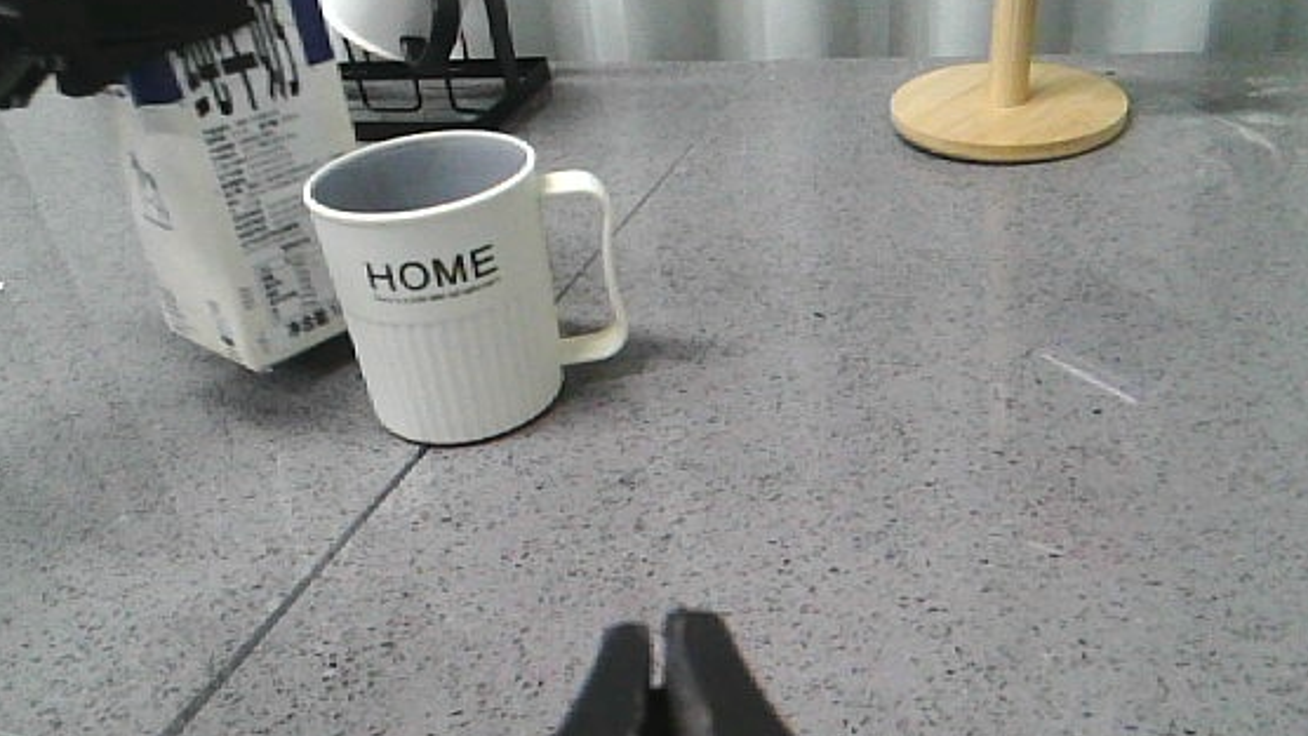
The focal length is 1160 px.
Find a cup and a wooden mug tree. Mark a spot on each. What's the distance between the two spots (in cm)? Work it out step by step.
Cup: pixel (429, 217), depth ≈ 38.2 cm
Wooden mug tree: pixel (1010, 106), depth ≈ 63.8 cm
Offset in the image plane ≈ 28.5 cm
Depth offset = 63.8 − 38.2 = 25.6 cm
Total distance = √(offset in the image plane² + depth offset²) = √(28.5² + 25.6²) = 38.3 cm
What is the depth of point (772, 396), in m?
0.442
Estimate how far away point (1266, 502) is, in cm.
36.0
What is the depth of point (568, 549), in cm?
37.7
